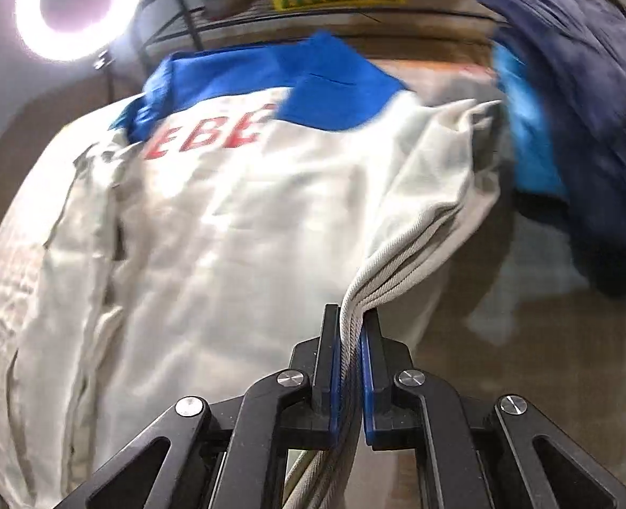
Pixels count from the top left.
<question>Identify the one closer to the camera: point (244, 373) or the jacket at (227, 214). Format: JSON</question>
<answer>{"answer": "point (244, 373)"}</answer>
